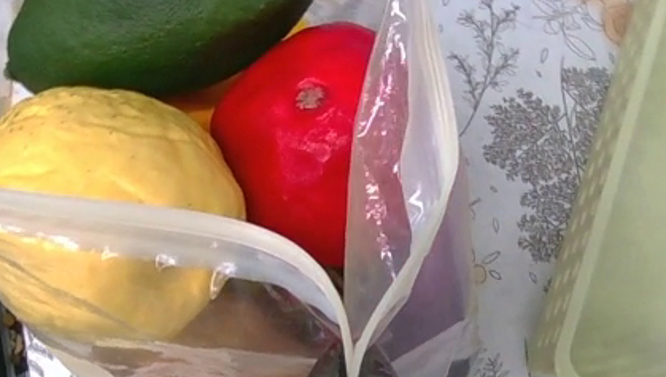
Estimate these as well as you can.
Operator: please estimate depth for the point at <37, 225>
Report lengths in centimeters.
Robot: That's 14.8cm.
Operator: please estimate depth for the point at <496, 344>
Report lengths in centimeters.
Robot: That's 33.7cm.
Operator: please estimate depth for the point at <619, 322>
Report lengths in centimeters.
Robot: That's 33.6cm.
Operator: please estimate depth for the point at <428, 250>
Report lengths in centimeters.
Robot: That's 13.3cm.
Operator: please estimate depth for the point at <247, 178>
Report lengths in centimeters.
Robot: That's 19.8cm.
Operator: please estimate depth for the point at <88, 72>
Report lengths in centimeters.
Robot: That's 20.3cm.
